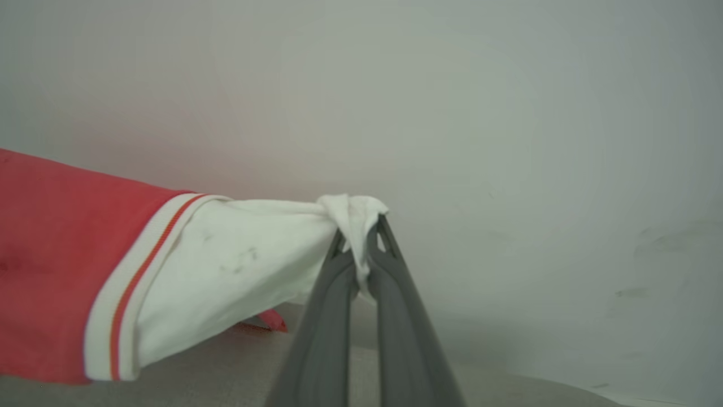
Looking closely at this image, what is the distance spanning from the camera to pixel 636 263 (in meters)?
0.312

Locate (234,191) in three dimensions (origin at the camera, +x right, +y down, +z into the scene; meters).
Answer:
(-0.143, -0.011, 0.313)

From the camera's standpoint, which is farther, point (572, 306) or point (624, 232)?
point (572, 306)

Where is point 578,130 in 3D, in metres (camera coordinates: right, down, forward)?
(0.195, -0.062, 0.238)

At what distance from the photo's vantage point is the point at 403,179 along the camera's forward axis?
28.2cm

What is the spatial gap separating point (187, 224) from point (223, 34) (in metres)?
0.182

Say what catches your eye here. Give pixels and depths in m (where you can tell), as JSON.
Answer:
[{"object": "plain pale wall", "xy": [509, 113], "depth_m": 0.237}, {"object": "garment", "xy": [50, 260]}]

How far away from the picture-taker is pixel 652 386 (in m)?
0.467

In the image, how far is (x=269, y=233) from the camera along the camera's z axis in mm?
123

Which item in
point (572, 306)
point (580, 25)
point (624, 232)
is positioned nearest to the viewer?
point (580, 25)

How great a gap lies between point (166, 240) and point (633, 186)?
0.387m

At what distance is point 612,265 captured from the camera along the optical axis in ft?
1.039

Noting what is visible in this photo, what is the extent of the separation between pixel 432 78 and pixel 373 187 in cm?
11.8

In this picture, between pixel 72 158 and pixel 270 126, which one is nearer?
pixel 270 126

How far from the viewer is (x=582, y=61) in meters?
0.209

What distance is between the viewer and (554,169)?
0.854 ft

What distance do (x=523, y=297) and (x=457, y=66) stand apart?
309 mm

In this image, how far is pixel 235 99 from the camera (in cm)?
25.3
